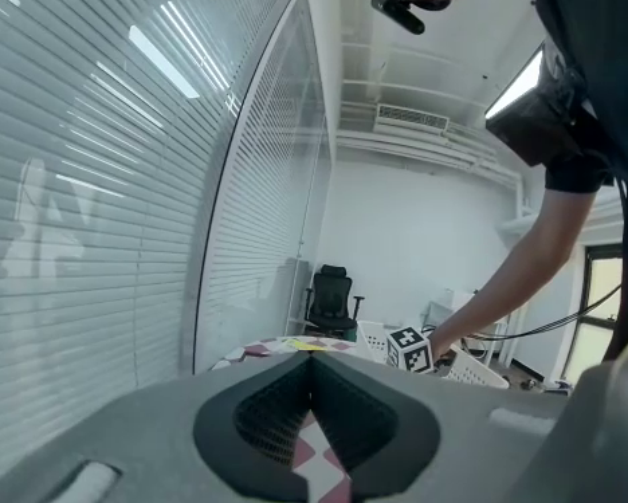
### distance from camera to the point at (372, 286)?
The depth is 284.7 centimeters.

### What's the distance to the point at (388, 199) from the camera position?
Its depth is about 290.8 centimeters.

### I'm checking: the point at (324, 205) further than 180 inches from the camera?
No.

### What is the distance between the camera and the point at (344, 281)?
I'd say 273.1 centimeters.

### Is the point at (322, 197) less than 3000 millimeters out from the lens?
Yes.

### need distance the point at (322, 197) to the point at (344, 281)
It comes to 114.5 centimeters.

